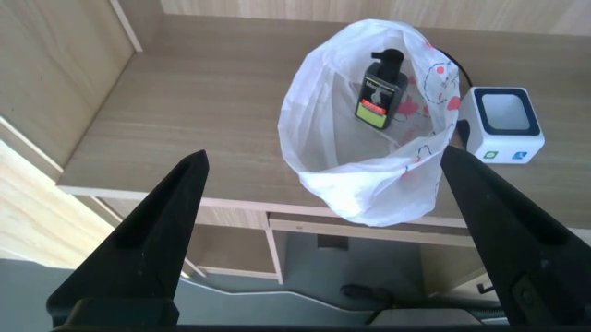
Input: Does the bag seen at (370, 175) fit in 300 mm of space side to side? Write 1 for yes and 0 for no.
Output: 1
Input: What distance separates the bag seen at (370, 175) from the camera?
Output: About 37.1 cm.
